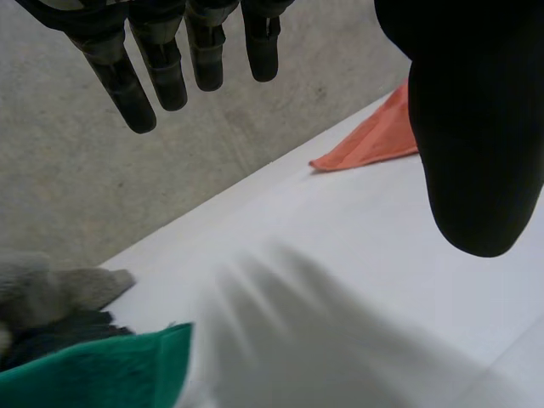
Depth of the spot at x=427, y=221 from the viewer?
Looks like 9.0 in.
Depth of the spot at x=18, y=332 from the viewer?
Looks like 10.2 in.
Depth of the spot at x=55, y=42 from the viewer?
Looks like 19.7 in.
Depth of the spot at x=383, y=60 from the viewer?
Looks like 28.4 in.
